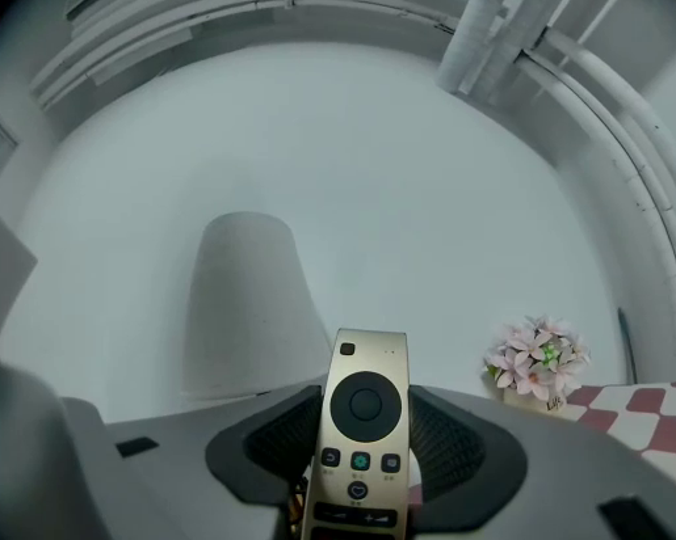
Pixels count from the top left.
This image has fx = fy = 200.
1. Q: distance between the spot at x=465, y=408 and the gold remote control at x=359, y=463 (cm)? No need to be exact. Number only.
6
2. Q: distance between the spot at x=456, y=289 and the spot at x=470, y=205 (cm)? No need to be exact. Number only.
24
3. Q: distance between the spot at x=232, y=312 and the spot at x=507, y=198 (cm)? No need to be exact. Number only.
70
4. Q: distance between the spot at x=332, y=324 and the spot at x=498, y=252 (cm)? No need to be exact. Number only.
42
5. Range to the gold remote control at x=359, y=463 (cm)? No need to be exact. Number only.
7
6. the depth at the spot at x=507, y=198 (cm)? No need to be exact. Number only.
46
